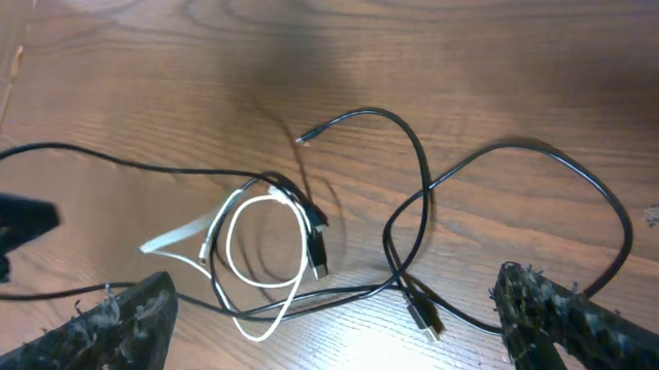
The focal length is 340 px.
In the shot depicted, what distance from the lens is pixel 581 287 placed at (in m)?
0.238

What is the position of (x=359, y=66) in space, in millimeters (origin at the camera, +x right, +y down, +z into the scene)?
(35, -122, 347)

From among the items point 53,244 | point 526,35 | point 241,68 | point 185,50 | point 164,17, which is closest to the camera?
point 526,35

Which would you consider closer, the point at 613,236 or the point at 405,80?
the point at 613,236

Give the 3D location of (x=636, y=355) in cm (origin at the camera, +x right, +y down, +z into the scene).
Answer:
(5.3, 2.9, 5.7)

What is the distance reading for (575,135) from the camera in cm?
25.3

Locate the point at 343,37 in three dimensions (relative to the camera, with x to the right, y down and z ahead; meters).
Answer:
(0.018, -0.158, 0.360)

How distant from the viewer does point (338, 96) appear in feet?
1.157

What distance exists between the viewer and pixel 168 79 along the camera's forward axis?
1.592 feet

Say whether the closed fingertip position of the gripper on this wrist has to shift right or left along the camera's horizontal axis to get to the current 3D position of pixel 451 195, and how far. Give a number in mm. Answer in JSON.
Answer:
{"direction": "right", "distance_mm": 108}

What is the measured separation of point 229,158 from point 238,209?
6.5cm

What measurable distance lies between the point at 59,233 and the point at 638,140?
0.753m

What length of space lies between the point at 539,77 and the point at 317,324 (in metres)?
0.293

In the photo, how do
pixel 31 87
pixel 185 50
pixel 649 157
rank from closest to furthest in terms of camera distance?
1. pixel 649 157
2. pixel 185 50
3. pixel 31 87

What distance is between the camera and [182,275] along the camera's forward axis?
0.414 m

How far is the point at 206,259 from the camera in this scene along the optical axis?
40.1 cm

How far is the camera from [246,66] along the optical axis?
0.419 m

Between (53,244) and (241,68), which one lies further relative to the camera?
(53,244)

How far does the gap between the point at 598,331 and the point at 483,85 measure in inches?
10.44

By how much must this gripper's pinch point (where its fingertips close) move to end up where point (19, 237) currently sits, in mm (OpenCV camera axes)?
(-180, -3, 99)

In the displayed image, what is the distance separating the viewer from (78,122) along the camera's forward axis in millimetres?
582

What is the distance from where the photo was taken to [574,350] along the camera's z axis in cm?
6.8

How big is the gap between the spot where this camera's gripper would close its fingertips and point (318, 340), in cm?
25.5

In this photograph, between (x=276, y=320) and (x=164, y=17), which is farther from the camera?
(x=164, y=17)

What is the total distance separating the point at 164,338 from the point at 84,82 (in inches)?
26.54

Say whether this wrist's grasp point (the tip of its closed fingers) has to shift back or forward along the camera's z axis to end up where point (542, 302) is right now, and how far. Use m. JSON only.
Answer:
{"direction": "back", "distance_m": 0.017}

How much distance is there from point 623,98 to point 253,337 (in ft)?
1.278
